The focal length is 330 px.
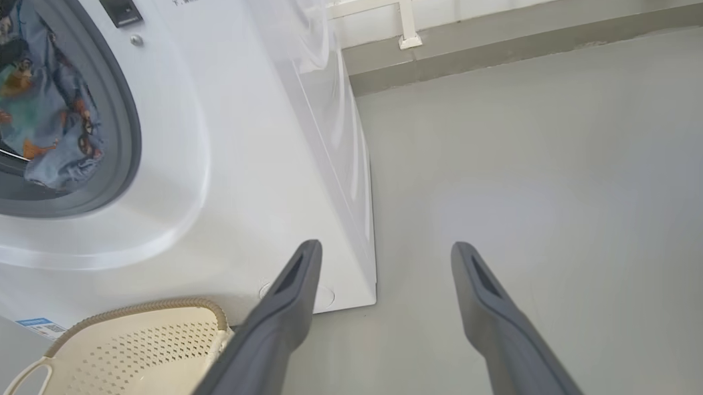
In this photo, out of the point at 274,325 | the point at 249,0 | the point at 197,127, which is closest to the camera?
the point at 274,325

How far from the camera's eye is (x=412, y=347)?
0.434m

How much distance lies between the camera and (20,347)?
2.175 ft

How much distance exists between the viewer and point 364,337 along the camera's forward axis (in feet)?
1.531

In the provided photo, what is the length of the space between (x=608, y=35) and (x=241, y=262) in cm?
106.3

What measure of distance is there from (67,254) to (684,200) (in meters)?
0.884

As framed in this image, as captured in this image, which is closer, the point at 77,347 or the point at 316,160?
the point at 316,160

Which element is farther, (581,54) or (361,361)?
(581,54)

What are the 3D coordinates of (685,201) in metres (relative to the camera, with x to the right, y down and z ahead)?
(0.522, 0.007, 0.454)

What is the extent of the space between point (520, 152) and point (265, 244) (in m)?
0.532

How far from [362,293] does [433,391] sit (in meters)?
0.149

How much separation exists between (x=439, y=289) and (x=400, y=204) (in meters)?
0.194

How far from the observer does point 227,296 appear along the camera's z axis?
462mm

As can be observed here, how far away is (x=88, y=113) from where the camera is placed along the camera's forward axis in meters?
0.325

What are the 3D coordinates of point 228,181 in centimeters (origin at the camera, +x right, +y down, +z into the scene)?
(-11.6, -1.5, 32.1)

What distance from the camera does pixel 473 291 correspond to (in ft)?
0.262

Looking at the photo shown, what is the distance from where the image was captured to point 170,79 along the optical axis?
0.885 ft

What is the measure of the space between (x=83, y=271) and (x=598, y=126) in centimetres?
90.2

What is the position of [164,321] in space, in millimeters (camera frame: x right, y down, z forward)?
(-262, 174, 473)

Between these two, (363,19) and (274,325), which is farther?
(363,19)

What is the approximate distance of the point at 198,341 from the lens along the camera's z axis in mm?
500

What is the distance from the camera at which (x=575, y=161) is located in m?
0.579

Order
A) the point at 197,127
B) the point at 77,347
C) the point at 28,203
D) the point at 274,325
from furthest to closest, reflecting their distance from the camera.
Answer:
1. the point at 77,347
2. the point at 28,203
3. the point at 197,127
4. the point at 274,325
